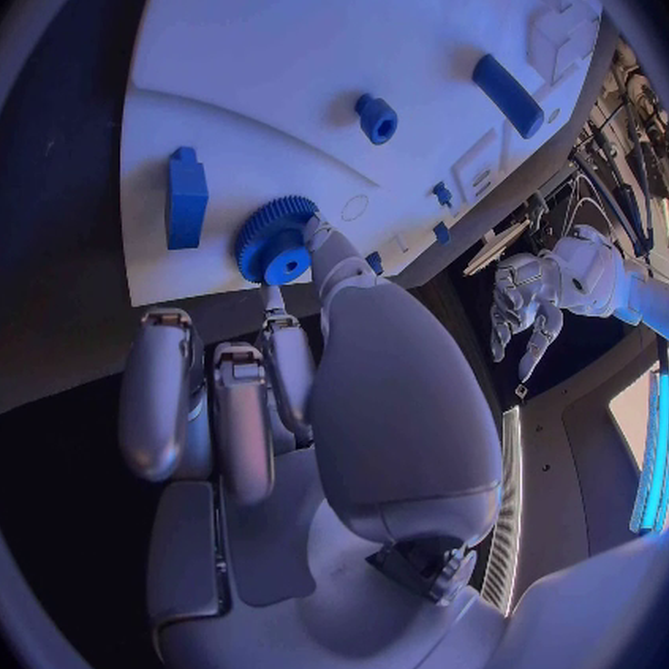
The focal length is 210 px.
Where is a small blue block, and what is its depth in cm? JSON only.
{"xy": [187, 187], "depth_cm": 5.1}
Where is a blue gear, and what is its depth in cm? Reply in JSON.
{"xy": [269, 247], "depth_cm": 11.2}
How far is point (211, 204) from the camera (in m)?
0.084
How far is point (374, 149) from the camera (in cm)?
9.2
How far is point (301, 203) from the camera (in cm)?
11.0
